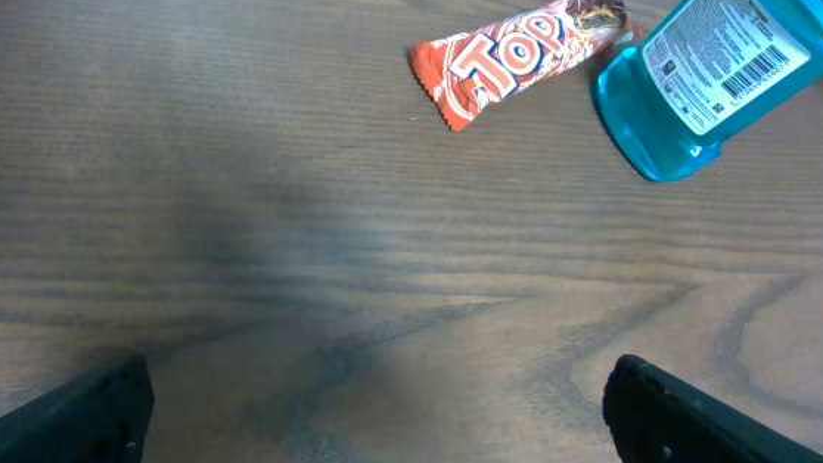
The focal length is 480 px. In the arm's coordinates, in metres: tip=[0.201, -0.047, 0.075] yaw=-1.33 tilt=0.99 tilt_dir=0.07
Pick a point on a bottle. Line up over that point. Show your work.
Bottle: pixel (747, 42)
Going straight down, the gripper lands at: (306, 422)
Offset right in the image ≈ 0.167 m
Offset up in the image ≈ 0.149 m
Image right, in the arm's axes = (cos(yaw), sin(yaw)) = (cos(-1.33), sin(-1.33)) = (0.238, -0.971)
Image up, in the arm's axes = (-sin(yaw), cos(yaw)) = (0.971, 0.238)
Move = offset right × image right + offset up × image up = 0.167 × (0.238, -0.971) + 0.149 × (0.971, 0.238) = (0.184, -0.127) m
Target = tip + move = (0.201, -0.047) + (0.184, -0.127) = (0.385, -0.174) m
Distance to move = √(0.184² + (-0.127)²) = 0.224 m
Lined up before moving (within 0.02 m)? 0.224 ≥ 0.02, so no
